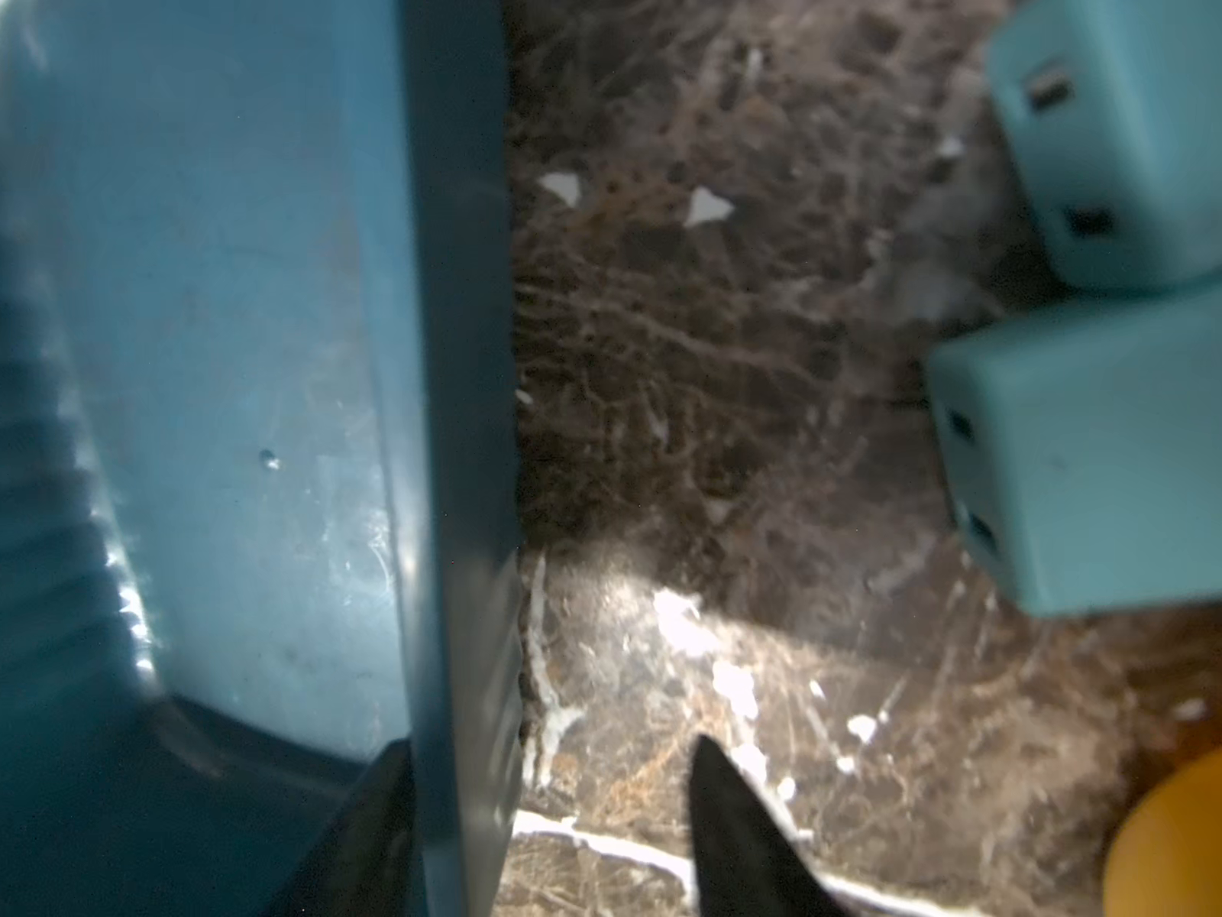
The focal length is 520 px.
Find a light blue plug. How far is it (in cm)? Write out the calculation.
Location: (1109, 409)
Opposite edges: (1103, 299), (1140, 605)
Apparent size = sqrt((1140 - 1103)**2 + (605 - 299)**2) = 308 px
Actual size ~ 4.2 cm
Depth = focal length * actual size / apparent size = 520 * 4.2 / 308 = 7.1 cm
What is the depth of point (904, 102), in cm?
8.6
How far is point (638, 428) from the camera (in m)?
0.11
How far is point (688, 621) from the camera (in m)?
0.12
